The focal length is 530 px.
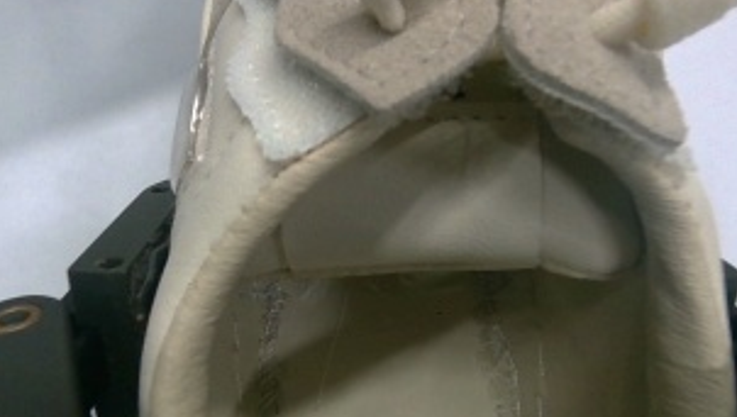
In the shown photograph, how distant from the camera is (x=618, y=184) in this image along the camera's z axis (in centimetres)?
6.6

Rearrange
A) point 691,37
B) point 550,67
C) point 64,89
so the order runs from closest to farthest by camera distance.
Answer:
point 550,67
point 64,89
point 691,37

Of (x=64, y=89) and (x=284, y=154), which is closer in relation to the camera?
(x=284, y=154)

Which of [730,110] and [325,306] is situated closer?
[325,306]

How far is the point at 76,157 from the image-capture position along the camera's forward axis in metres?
0.116

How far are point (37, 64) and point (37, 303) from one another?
7.9 cm

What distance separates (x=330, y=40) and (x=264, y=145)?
0.57 inches

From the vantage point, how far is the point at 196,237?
64mm

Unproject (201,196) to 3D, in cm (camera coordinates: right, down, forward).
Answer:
(-2.1, -0.2, 6.5)

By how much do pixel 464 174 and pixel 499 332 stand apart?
0.035m

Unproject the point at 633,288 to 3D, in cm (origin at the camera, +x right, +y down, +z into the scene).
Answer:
(3.4, 1.1, 7.0)

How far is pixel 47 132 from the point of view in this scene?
0.118 metres

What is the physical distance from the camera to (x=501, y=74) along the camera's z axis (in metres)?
0.065

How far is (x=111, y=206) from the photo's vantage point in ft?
0.370

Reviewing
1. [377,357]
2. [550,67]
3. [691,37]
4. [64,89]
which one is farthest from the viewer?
[691,37]

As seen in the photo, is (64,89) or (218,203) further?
(64,89)

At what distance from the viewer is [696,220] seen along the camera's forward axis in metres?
0.063

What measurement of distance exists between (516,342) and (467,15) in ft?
0.172

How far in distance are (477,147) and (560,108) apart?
0.010m

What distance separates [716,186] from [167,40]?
0.454ft

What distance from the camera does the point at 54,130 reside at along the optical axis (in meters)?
0.118

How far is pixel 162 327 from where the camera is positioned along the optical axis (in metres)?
0.063

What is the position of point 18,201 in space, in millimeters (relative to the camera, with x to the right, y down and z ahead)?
(-76, -2, 111)
